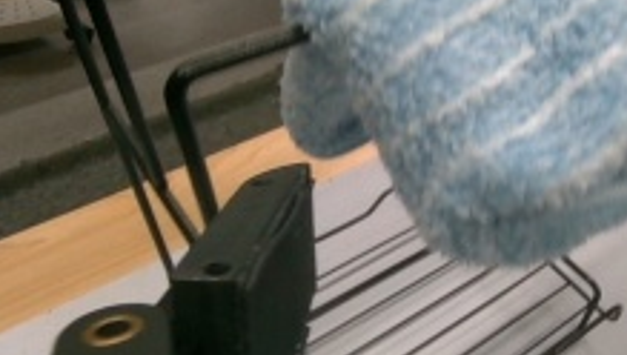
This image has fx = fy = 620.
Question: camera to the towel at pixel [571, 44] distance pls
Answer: approx. 0.123 metres

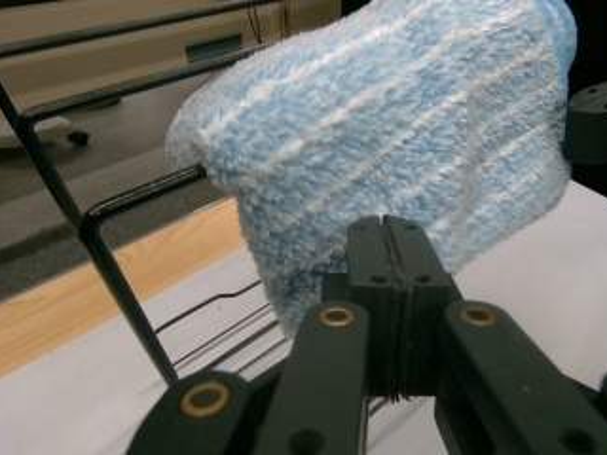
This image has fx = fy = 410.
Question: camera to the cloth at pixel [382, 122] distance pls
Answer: approx. 0.101 metres

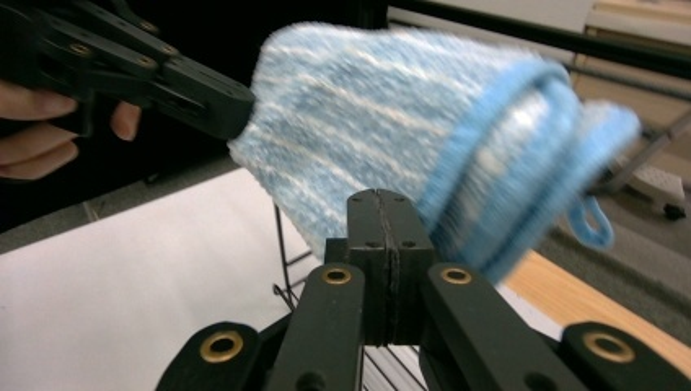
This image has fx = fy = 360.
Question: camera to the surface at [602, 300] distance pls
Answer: approx. 0.402 metres

